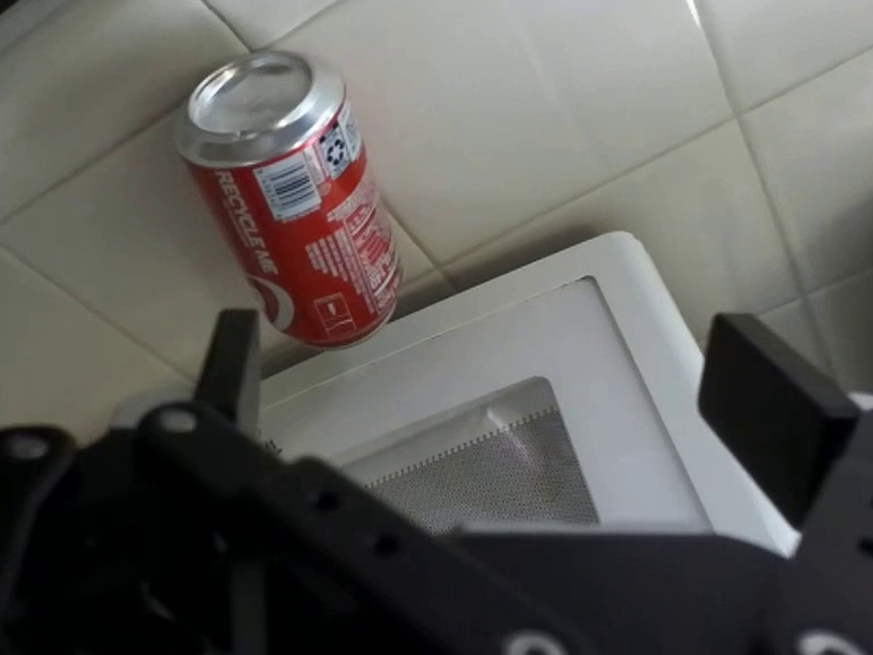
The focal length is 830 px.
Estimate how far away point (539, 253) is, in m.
0.42
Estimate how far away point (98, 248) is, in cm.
38.4
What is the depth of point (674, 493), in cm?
30.2
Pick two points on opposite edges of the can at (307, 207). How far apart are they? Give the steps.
Physical size ≈ 12.3 cm
Endpoints: (232, 60), (372, 334)
Size in the image = √((372 − 232)² + (334 − 60)²) = 308 px
